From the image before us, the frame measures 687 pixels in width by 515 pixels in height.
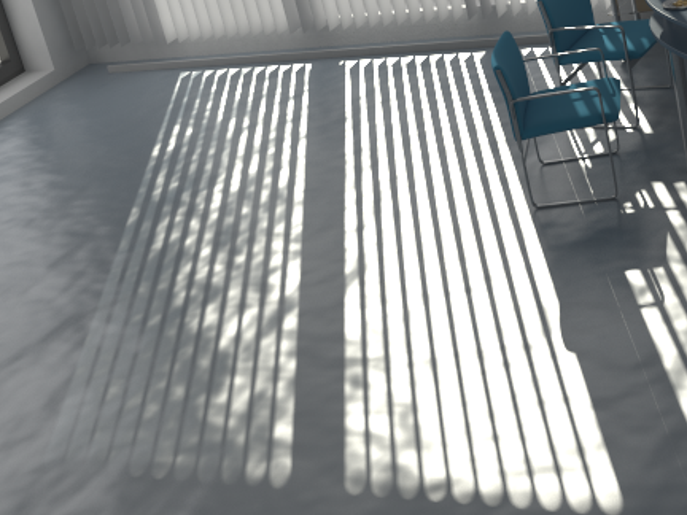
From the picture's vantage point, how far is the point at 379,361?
5.51 m

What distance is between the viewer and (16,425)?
18.9ft

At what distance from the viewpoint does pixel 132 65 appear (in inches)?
393

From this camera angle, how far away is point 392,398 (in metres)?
5.25

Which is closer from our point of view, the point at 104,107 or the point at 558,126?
the point at 558,126

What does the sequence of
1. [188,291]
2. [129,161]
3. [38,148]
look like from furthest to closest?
[38,148], [129,161], [188,291]

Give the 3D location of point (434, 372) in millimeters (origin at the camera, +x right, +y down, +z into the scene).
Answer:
(345, 431, 5334)

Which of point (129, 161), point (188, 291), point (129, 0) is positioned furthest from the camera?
point (129, 0)

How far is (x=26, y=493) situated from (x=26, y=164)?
3760 mm

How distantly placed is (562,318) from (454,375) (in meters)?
0.51

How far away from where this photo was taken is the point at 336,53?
9.17 meters

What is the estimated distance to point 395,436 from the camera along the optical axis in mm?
5017

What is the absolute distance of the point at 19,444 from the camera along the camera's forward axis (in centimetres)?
563

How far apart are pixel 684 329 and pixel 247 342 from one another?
182 cm

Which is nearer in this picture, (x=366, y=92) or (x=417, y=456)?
(x=417, y=456)

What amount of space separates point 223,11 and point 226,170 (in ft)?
6.95

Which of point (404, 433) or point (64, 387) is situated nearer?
point (404, 433)

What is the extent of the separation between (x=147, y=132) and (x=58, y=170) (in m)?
0.60

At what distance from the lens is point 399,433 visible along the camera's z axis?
198 inches

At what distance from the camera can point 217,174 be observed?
25.5 feet

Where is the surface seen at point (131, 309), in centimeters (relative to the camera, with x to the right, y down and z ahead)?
(-95, 23, 649)

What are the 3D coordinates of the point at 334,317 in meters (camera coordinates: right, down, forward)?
(-0.03, 0.25, 5.93)

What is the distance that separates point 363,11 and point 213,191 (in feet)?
7.20
